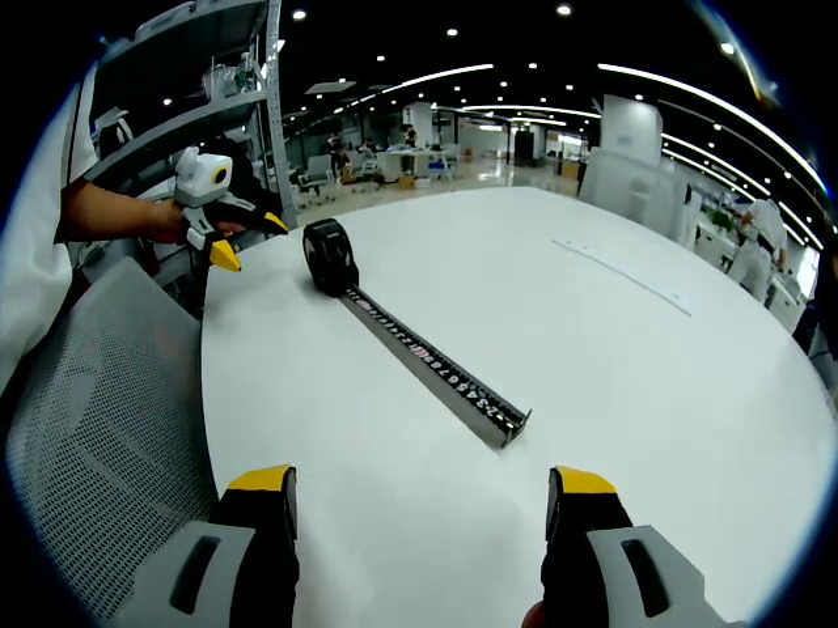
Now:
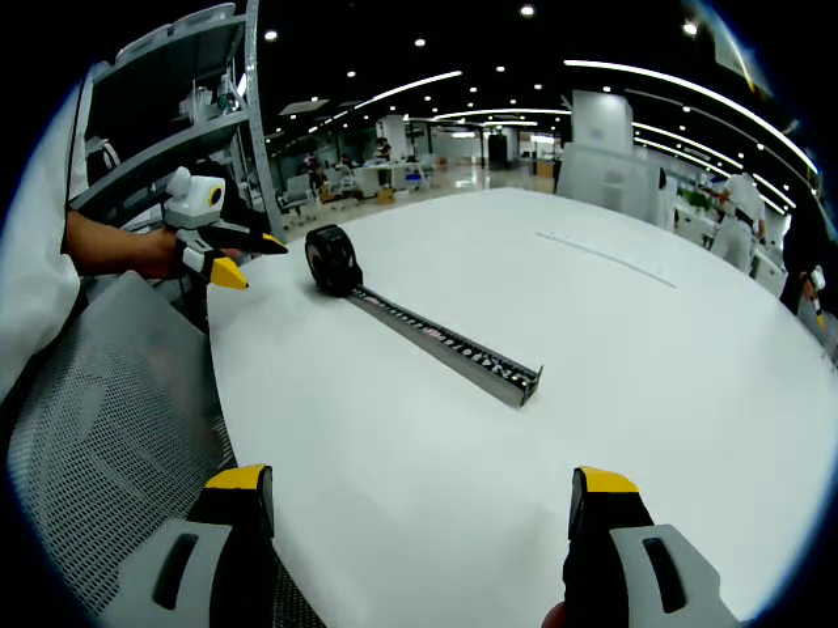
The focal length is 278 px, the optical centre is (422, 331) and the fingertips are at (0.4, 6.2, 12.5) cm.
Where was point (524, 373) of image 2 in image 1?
[510, 413]
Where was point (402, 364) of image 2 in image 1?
[385, 378]
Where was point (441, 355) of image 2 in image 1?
[426, 378]
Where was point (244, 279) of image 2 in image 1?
[238, 264]
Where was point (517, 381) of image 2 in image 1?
[502, 421]
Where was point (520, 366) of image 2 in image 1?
[507, 405]
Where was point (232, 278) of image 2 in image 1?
[228, 262]
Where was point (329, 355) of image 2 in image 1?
[311, 360]
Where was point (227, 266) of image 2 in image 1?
[224, 250]
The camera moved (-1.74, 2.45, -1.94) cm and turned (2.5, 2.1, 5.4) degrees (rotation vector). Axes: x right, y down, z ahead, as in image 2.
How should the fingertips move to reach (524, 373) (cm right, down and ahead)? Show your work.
In image 1: (510, 413)
Lens distortion: small
Corrected for the turn = (510, 413) rotated by (-2.5, -2.1, -5.4) degrees = (508, 417)
Shift in y = 417 − 373 = 44 px
Pixels from centre = 417 − 331 = 86 px
Depth = (focal length × move down − pixels from centre × move ahead) / shift = (278 × 2.45 − 86 × (-1.94)) / 44 = (681.1 − (-166.84)) / 44 = 847.94 / 44 = 19.3 cm
Right of the camera ≈ 7.5 cm
Down from the camera ≈ 3.1 cm
From the fingertips = (right, down, depth) − fingertips = (7.5, 3.1, 19.3) − (0.4, 6.2, 12.5) = (7.1, -3.1, 6.8) cm
Between the fingers? no
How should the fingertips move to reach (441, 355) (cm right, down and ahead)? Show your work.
In image 1: (426, 378)
Lens distortion: small
Corrected for the turn = (426, 378) rotated by (-2.5, -2.1, -5.4) degrees = (421, 390)
Shift in y = 390 − 355 = 35 px
Pixels from centre = 390 − 331 = 59 px
Depth = (focal length × move down − pixels from centre × move ahead) / shift = (278 × 2.45 − 59 × (-1.94)) / 35 = (681.1 − (-114.46)) / 35 = 795.56 / 35 = 22.7 cm
Right of the camera = (x − centre x) × depth / focal length = (441 − 422) × 22.7 / 278 = 1.6 cm
Down from the camera = (y − centre y) × depth / focal length = (355 − 331) × 22.7 / 278 = 2.0 cm
From the fingertips = (right, down, depth) − fingertips = (1.6, 2.0, 22.7) − (0.4, 6.2, 12.5) = (1.2, -4.2, 10.2) cm
Between the fingers? no
